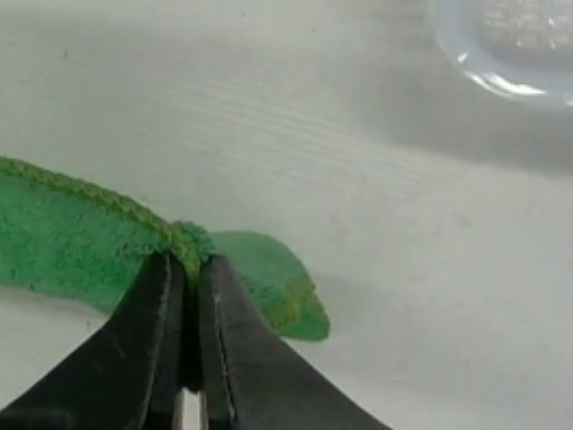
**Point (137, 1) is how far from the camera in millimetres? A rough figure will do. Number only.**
411

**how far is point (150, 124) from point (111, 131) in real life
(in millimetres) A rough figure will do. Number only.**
19

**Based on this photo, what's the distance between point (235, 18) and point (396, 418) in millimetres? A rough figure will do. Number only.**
205

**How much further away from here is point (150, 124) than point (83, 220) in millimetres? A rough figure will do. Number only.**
236

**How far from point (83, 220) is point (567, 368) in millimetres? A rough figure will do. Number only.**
306

